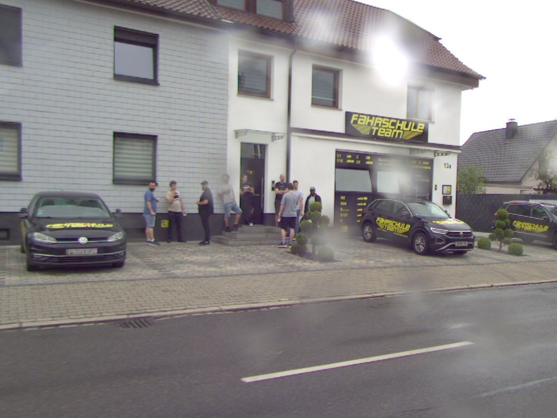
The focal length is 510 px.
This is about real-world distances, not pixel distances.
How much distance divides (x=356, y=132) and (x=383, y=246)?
5086mm

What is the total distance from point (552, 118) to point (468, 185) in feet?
49.6

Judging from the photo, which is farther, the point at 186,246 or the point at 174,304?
the point at 186,246

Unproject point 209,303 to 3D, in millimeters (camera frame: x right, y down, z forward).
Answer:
(-1056, 1392, 7914)

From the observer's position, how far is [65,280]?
351 inches

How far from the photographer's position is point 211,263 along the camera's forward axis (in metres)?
11.3

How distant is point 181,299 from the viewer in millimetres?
7965

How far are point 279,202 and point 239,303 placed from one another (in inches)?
277

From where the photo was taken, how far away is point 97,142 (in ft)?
48.0

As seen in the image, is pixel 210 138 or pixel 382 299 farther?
pixel 210 138

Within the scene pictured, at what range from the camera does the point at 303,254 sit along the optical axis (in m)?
13.1

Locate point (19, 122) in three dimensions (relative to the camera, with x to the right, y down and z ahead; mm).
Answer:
(-6644, -2141, 13784)

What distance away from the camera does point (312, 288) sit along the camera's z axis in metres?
9.11

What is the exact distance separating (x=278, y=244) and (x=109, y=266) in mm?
5410

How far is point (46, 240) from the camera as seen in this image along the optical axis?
9.65 m

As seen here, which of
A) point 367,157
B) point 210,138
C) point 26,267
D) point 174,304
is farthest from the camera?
point 367,157

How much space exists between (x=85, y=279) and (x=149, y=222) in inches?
212

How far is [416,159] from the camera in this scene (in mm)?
20185

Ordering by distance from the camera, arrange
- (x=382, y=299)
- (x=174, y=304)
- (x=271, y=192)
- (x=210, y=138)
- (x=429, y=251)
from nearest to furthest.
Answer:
1. (x=174, y=304)
2. (x=382, y=299)
3. (x=429, y=251)
4. (x=210, y=138)
5. (x=271, y=192)

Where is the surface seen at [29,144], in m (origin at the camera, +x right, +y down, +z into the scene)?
(-6.48, -1.62, 13.89)

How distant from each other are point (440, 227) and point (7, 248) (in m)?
11.2

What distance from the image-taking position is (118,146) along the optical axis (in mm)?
15205

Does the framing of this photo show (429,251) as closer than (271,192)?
Yes
